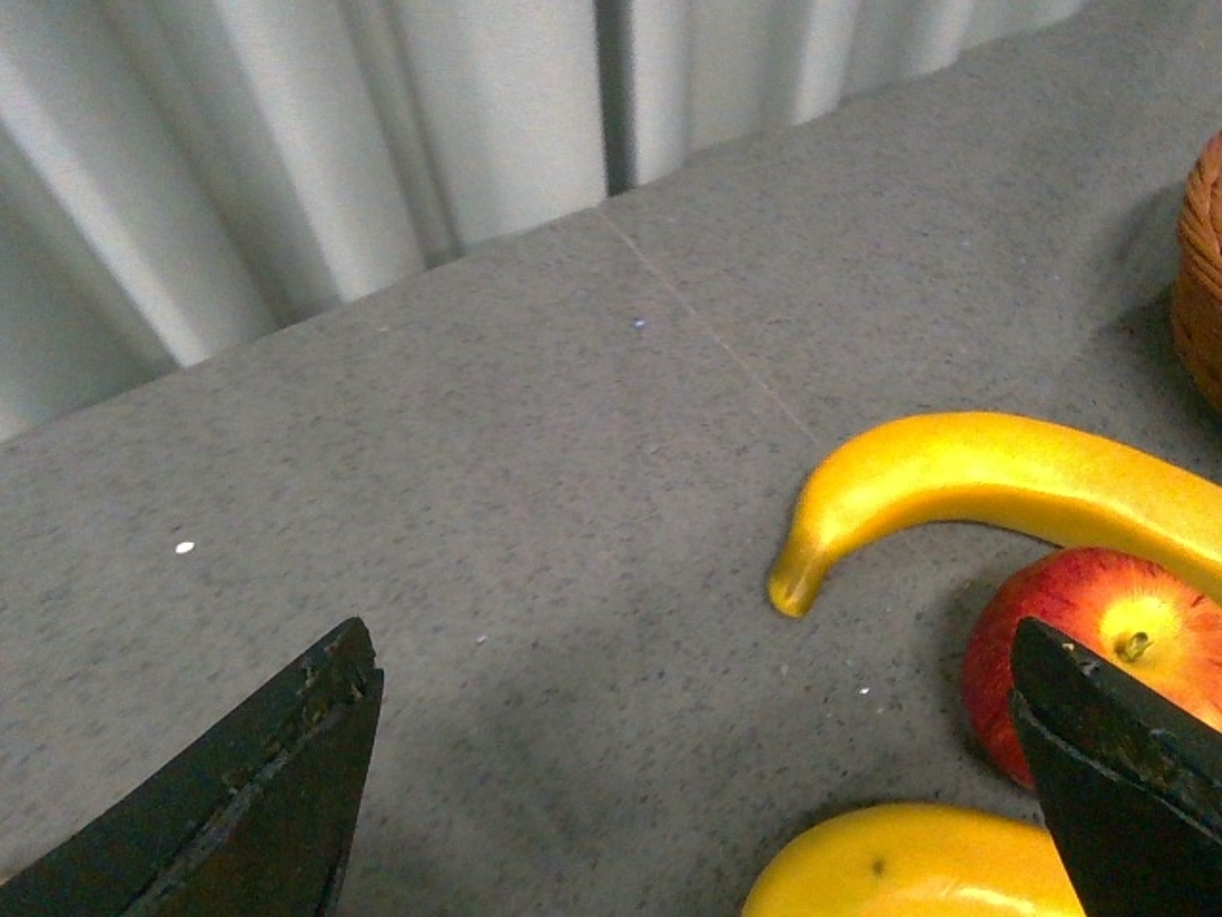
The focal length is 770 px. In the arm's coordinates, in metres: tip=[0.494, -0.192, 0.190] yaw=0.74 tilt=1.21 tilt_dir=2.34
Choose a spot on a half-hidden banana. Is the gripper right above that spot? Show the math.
Half-hidden banana: at (898, 858)
Spot straight below the gripper: (667, 885)
Offset right in the image ≈ 0.059 m
Offset up in the image ≈ 0.000 m
Image right, in the arm's axes = (cos(yaw), sin(yaw)) = (cos(0.74), sin(0.74)) = (0.738, 0.674)
Image up, in the arm's axes = (-sin(yaw), cos(yaw)) = (-0.674, 0.738)
Move = offset right × image right + offset up × image up = 0.059 × (0.738, 0.674) + 0.000 × (-0.674, 0.738) = (0.044, 0.040) m
New position = tip + move = (0.494, -0.192) + (0.044, 0.040) = (0.538, -0.152) m
Distance to move = √(0.044² + 0.040²) = 0.059 m
Lined up (within 0.02 m)? 0.059 ≥ 0.02, so no
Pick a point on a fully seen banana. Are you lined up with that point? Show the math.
Fully seen banana: at (1062, 486)
Spot straight below the gripper: (667, 885)
Offset right in the image ≈ 0.142 m
Offset up in the image ≈ 0.117 m
Image right, in the arm's axes = (cos(yaw), sin(yaw)) = (cos(0.74), sin(0.74)) = (0.738, 0.674)
Image up, in the arm's axes = (-sin(yaw), cos(yaw)) = (-0.674, 0.738)
Move = offset right × image right + offset up × image up = 0.142 × (0.738, 0.674) + 0.117 × (-0.674, 0.738) = (0.026, 0.182) m
New position = tip + move = (0.494, -0.192) + (0.026, 0.182) = (0.520, -0.010) m
Distance to move = √(0.026² + 0.182²) = 0.184 m
Lined up (within 0.02 m)? 0.184 ≥ 0.02, so no
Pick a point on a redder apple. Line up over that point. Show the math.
Redder apple: at (1104, 597)
Spot straight below the gripper: (667, 885)
Offset right in the image ≈ 0.121 m
Offset up in the image ≈ 0.058 m
Image right, in the arm's axes = (cos(yaw), sin(yaw)) = (cos(0.74), sin(0.74)) = (0.738, 0.674)
Image up, in the arm's axes = (-sin(yaw), cos(yaw)) = (-0.674, 0.738)
Move = offset right × image right + offset up × image up = 0.121 × (0.738, 0.674) + 0.058 × (-0.674, 0.738) = (0.050, 0.124) m
New position = tip + move = (0.494, -0.192) + (0.050, 0.124) = (0.544, -0.068) m
Distance to move = √(0.050² + 0.124²) = 0.134 m
Lined up to begin with (within 0.02 m)? 0.134 ≥ 0.02, so no
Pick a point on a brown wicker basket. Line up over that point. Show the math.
Brown wicker basket: at (1198, 285)
Spot straight below the gripper: (667, 885)
Offset right in the image ≈ 0.209 m
Offset up in the image ≈ 0.191 m
Image right, in the arm's axes = (cos(yaw), sin(yaw)) = (cos(0.74), sin(0.74)) = (0.738, 0.674)
Image up, in the arm's axes = (-sin(yaw), cos(yaw)) = (-0.674, 0.738)
Move = offset right × image right + offset up × image up = 0.209 × (0.738, 0.674) + 0.191 × (-0.674, 0.738) = (0.026, 0.282) m
New position = tip + move = (0.494, -0.192) + (0.026, 0.282) = (0.520, 0.090) m
Distance to move = √(0.026² + 0.282²) = 0.283 m
Lined up to begin with (within 0.02 m)? 0.283 ≥ 0.02, so no
